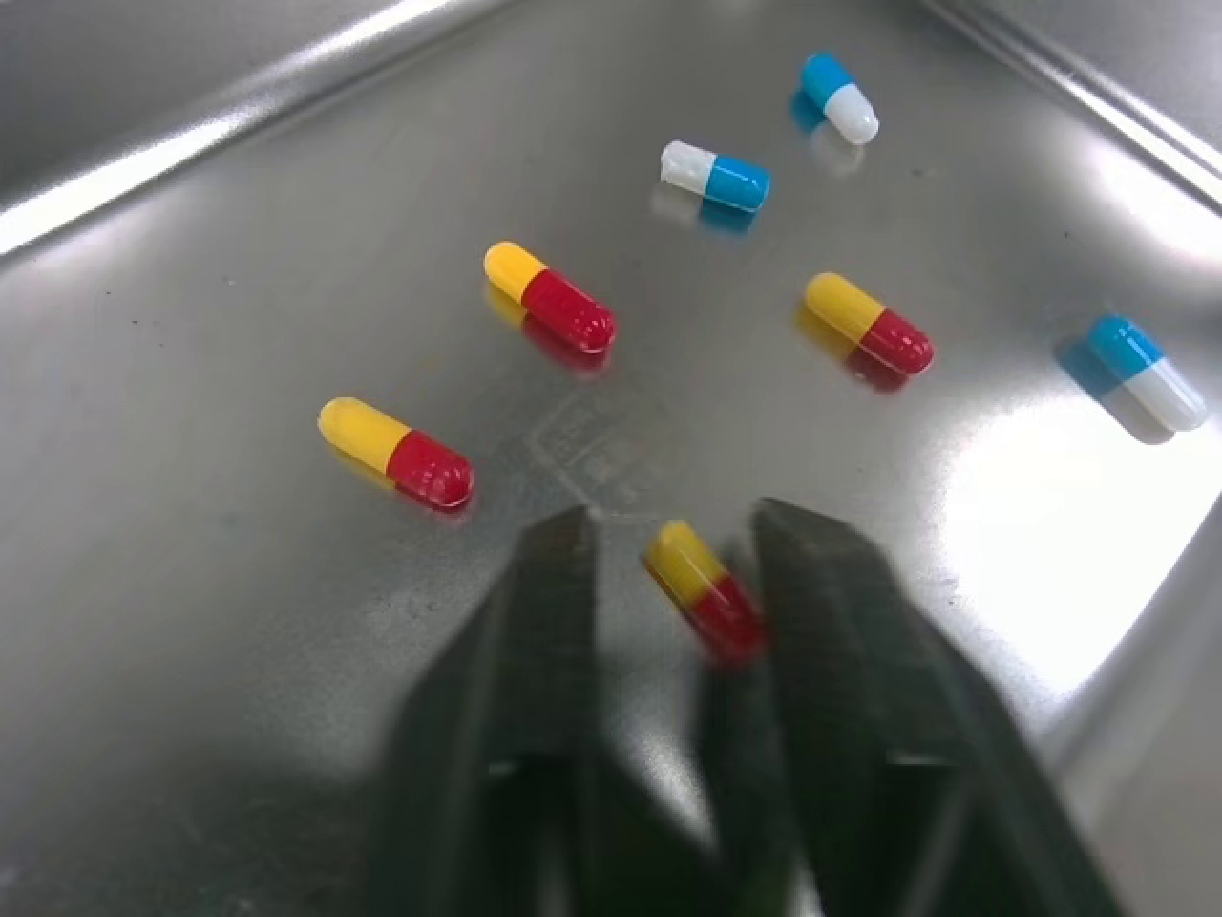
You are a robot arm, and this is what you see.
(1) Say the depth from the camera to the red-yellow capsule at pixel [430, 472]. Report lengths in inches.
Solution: Depth: 4.1in.
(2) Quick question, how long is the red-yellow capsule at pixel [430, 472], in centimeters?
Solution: 2.5cm or so.
